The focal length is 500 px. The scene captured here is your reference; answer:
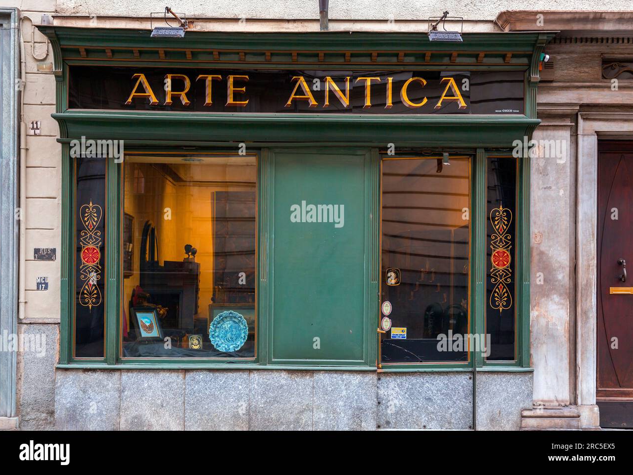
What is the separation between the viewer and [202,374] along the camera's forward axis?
19.5ft

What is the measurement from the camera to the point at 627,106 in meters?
6.15

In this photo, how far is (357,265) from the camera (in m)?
6.04

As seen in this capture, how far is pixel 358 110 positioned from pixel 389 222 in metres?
1.40

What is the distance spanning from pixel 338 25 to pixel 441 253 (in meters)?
3.05

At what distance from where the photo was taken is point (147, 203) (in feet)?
20.3

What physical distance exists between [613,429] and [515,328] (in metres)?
1.76

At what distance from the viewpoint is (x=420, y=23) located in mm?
6076

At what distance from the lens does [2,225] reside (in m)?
5.96

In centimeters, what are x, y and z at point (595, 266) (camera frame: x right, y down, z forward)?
(346, 35, 621)

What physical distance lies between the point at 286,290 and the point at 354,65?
2.80m

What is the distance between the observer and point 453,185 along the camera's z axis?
617 cm

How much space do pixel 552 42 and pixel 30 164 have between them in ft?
21.3

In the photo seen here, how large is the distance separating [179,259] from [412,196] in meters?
2.98

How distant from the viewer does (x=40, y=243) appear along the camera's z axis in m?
6.01

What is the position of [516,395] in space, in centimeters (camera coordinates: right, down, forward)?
(237, 187, 594)

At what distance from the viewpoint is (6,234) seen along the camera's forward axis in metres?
5.94

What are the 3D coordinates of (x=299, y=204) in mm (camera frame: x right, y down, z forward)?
(-210, -401, 6071)
